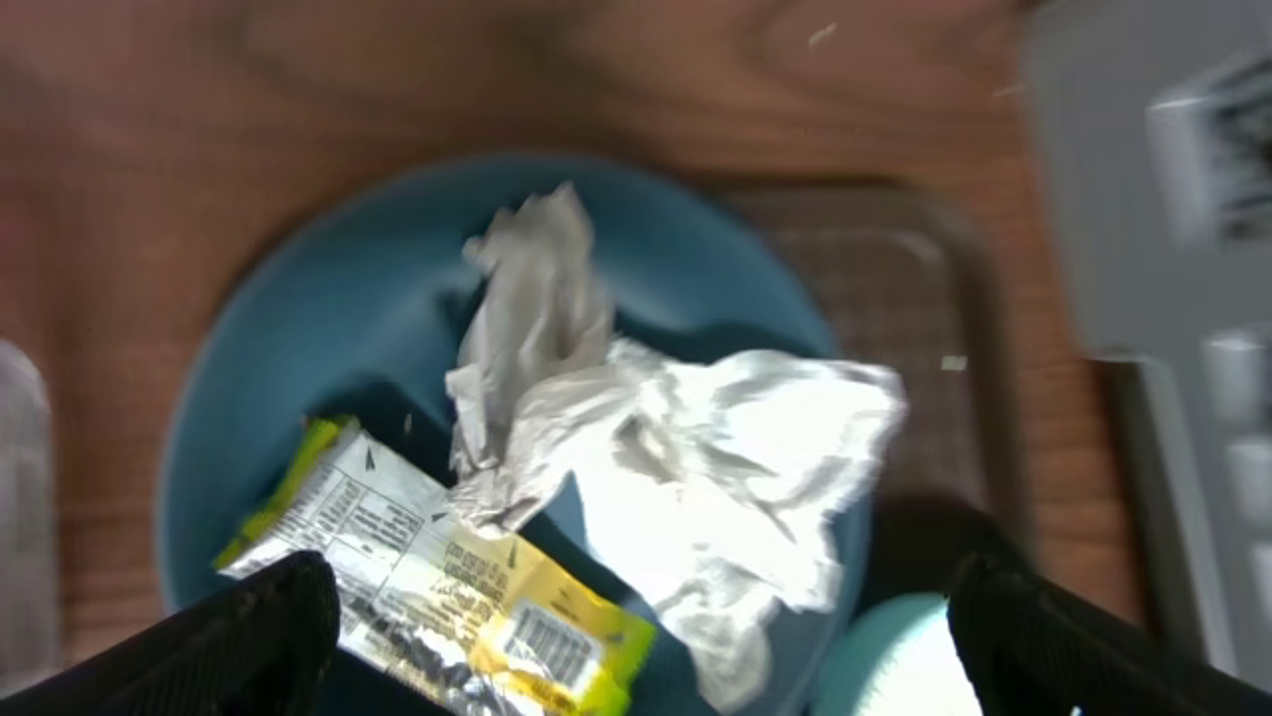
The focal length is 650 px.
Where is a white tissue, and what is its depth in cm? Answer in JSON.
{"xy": [718, 454], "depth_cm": 20.7}
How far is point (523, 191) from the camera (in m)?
0.199
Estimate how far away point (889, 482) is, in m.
0.267
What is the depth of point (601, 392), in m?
0.183
